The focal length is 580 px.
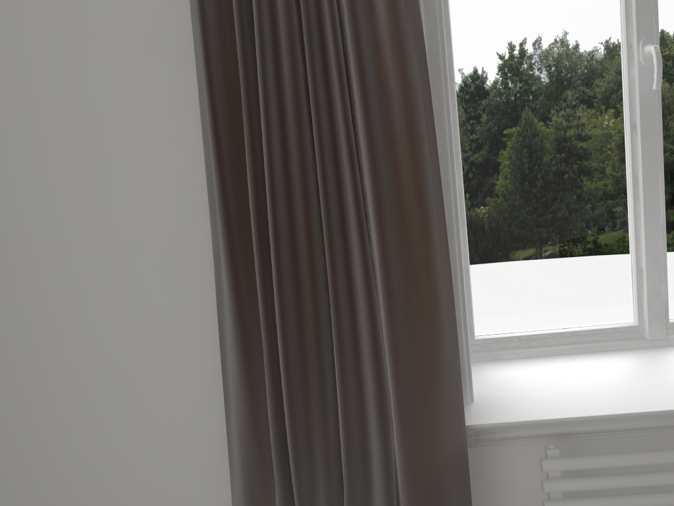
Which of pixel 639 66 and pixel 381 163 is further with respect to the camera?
pixel 639 66

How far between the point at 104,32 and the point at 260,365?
81 cm

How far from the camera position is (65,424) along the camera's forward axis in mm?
1412

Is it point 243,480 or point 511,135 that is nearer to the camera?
point 243,480

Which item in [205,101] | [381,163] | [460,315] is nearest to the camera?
[381,163]

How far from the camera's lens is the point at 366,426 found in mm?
1246

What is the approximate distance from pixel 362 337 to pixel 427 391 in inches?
6.8

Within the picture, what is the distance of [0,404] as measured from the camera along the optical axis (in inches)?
55.7

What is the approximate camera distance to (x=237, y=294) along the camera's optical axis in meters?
1.22

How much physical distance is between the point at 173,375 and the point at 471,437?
71cm

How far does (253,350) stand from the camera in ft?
4.07

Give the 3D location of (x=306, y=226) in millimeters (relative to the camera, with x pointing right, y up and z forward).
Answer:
(-62, 53, 1180)

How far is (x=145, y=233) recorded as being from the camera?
1338mm

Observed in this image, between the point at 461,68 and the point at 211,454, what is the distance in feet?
3.90

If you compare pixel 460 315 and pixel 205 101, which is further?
pixel 460 315

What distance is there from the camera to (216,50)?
117cm

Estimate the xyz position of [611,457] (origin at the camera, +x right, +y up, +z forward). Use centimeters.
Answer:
(58, -43, 123)

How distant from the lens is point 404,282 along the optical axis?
3.87ft

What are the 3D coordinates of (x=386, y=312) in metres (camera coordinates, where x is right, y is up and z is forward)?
(0.10, -0.12, 1.18)

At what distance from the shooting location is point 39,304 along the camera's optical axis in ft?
4.51

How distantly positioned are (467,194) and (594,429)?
0.68 m

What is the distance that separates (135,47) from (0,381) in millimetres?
855

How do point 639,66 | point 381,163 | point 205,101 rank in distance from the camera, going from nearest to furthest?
point 381,163
point 205,101
point 639,66
